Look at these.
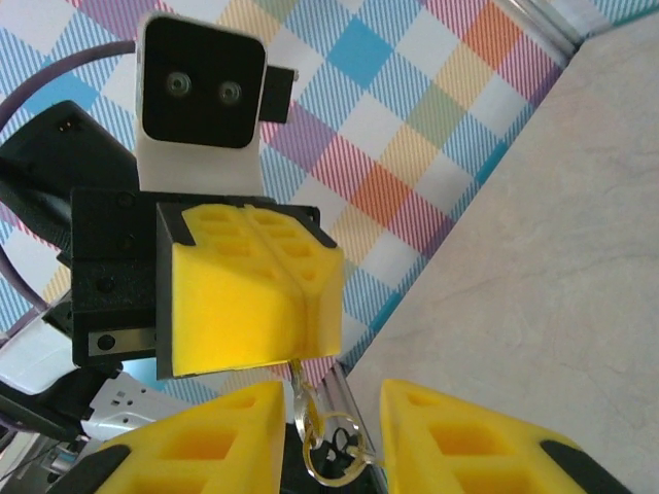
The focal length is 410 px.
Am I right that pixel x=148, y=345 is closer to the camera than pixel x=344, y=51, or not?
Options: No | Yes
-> Yes
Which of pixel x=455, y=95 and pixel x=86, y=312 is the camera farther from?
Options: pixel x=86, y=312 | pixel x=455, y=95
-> pixel x=455, y=95
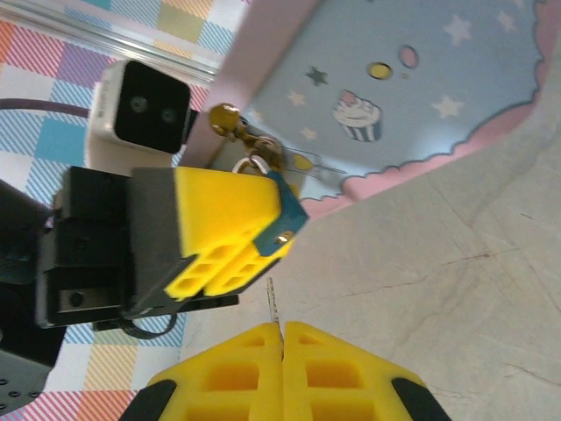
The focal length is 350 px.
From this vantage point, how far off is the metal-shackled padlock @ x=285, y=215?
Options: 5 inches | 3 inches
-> 5 inches
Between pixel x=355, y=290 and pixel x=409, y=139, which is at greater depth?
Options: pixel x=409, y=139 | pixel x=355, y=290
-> pixel x=355, y=290
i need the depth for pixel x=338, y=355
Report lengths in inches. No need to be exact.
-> 3 inches.
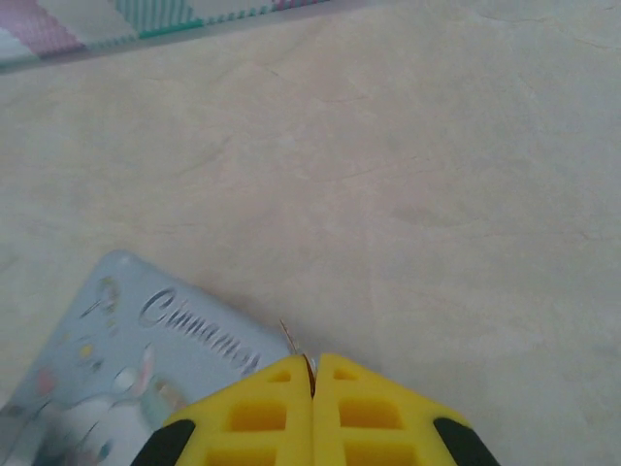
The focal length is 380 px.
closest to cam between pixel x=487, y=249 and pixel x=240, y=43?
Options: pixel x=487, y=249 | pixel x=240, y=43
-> pixel x=487, y=249
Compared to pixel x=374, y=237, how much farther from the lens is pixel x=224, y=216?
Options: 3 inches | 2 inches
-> 2 inches
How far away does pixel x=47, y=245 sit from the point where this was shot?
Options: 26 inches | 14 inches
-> 14 inches
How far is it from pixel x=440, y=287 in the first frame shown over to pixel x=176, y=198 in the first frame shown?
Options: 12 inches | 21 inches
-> 21 inches
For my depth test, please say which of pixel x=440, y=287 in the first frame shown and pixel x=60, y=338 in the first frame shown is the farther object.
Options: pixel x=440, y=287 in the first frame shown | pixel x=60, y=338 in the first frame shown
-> pixel x=440, y=287 in the first frame shown
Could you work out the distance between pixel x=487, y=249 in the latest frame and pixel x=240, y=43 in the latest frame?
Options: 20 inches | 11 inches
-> 11 inches
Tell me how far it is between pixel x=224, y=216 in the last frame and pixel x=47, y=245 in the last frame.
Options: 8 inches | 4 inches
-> 8 inches
